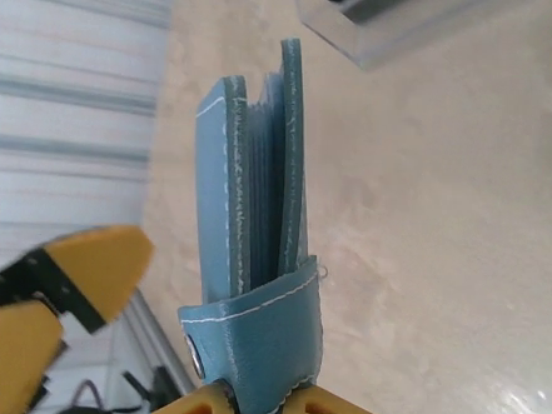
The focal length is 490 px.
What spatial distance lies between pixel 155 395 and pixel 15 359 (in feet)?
1.373

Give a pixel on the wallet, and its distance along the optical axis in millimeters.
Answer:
(250, 186), 81 millimeters

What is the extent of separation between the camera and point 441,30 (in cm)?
24.7

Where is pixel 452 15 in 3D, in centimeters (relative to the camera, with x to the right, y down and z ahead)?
(8.3, -9.0, 24.0)

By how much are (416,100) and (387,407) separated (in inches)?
6.44

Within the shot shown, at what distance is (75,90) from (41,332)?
0.519 metres

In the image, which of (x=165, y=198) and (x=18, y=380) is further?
(x=165, y=198)

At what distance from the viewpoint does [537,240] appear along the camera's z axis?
0.201 meters

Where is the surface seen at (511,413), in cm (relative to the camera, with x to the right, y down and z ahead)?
(9.9, 8.7, 20.5)

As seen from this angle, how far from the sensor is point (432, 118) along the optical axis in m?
0.249

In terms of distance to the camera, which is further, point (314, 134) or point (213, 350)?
point (314, 134)

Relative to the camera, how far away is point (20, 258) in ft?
0.937

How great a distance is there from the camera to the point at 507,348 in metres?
0.208

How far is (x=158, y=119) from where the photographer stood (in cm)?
61.4

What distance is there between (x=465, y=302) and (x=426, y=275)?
0.082 feet

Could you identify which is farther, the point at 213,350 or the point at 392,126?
the point at 392,126

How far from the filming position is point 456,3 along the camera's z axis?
0.237 metres

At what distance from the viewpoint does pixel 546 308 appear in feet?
0.642
